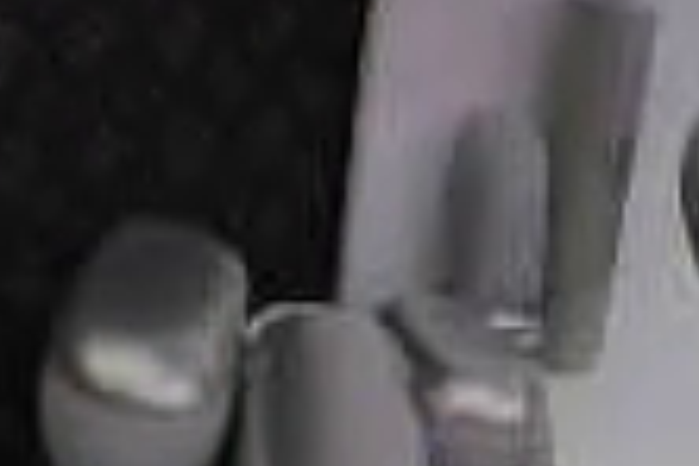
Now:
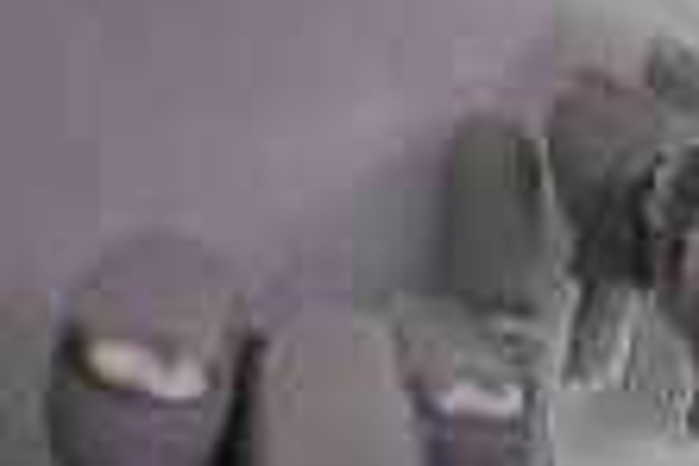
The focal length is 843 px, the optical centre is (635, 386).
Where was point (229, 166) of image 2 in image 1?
[654, 56]
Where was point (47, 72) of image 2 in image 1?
out of view
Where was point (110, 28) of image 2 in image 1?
out of view
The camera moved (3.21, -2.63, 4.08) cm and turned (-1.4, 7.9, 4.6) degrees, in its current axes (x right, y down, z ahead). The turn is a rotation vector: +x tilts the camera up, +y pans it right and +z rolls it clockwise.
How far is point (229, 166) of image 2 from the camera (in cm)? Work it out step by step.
Same point in image 1: (654, 56)
Lens distortion: too large to triangulate
Depth ≈ 10.0 cm
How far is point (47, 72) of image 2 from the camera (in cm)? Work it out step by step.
Same point in image 1: out of view, so can't triangulate
Depth ≈ 7.8 cm
